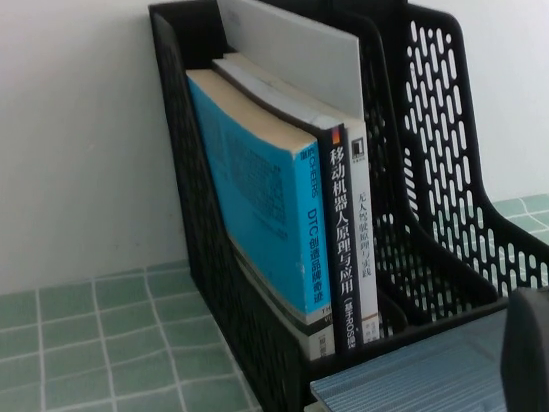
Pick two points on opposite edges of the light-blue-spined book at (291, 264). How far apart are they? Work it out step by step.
Actual span ≈ 17.0 cm
Edges: (248, 98), (316, 357)
Apparent span = √((316 - 248)² + (357 - 98)²) = 268 px
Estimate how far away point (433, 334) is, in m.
0.391
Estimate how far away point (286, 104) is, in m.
0.365
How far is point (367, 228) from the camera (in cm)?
37.0
